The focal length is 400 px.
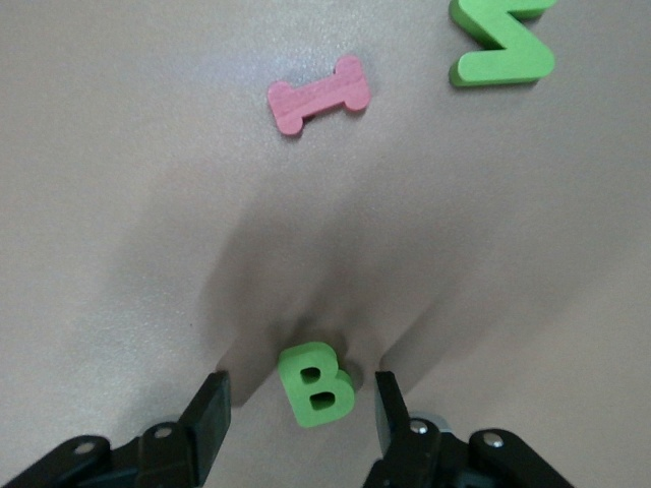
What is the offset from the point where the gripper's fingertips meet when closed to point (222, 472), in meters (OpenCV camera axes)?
(-0.034, 0.036, 0.001)

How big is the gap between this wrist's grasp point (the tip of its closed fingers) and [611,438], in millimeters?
134

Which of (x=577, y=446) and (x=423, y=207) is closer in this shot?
(x=423, y=207)

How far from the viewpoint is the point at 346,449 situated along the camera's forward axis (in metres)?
0.164

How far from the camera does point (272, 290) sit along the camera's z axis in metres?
0.148

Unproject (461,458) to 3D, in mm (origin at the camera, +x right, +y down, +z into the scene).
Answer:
(36, 58, 106)

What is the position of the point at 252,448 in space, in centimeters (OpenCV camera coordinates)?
(-3.1, 8.5, 16.3)

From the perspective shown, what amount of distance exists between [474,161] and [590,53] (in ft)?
0.170

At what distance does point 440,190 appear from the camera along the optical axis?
0.142 m

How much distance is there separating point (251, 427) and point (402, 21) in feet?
0.530

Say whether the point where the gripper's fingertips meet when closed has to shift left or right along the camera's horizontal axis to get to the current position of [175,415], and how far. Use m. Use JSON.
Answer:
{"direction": "left", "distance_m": 0.051}

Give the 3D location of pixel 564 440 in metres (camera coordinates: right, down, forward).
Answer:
(0.101, 0.083, 0.166)

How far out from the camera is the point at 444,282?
14.9cm

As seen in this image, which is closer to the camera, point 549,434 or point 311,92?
point 311,92

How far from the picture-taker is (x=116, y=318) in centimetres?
14.8

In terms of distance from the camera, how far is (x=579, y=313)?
0.504 feet

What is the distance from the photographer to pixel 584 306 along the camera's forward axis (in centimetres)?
15.3

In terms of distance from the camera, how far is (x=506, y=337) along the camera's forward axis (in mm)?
155

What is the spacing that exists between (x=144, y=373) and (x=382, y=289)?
99mm

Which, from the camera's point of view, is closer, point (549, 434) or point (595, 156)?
point (595, 156)

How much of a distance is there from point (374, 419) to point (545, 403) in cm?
7.1

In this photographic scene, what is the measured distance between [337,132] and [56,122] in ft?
0.314

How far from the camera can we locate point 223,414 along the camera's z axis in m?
0.149

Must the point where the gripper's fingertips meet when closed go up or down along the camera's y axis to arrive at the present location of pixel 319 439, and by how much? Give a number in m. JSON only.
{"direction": "down", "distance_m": 0.021}

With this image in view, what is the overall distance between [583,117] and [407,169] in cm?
6.5
